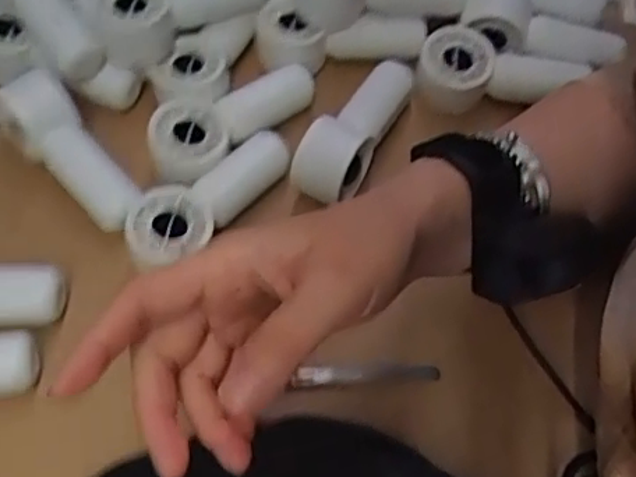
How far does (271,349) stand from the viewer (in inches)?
10.42

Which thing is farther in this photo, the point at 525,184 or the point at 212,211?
the point at 212,211

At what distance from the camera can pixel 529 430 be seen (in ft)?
1.384

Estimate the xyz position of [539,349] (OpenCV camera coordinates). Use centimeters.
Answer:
(12.1, 6.1, 43.4)

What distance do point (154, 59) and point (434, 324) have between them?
0.782ft

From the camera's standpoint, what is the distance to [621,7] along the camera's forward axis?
0.574 m

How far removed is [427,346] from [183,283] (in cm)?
19.3

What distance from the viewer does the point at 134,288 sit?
27.0 cm

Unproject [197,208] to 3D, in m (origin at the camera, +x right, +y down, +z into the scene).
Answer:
(-0.068, -0.017, 0.449)

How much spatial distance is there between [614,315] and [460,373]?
0.370 ft

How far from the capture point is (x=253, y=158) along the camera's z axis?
0.469 meters

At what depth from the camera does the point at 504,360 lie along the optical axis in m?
0.434

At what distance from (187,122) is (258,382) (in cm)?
24.7

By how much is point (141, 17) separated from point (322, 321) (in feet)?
0.910

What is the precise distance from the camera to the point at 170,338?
290mm

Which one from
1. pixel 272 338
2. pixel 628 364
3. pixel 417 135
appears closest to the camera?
pixel 272 338

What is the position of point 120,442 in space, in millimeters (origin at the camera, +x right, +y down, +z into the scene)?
(-105, 109, 425)

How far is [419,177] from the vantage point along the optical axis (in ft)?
1.105

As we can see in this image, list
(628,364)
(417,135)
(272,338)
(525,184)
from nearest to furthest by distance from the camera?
1. (272,338)
2. (628,364)
3. (525,184)
4. (417,135)

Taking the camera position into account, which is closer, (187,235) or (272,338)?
(272,338)

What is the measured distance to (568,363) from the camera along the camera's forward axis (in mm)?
431

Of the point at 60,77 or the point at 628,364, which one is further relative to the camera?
the point at 60,77

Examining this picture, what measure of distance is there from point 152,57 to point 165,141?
0.064m
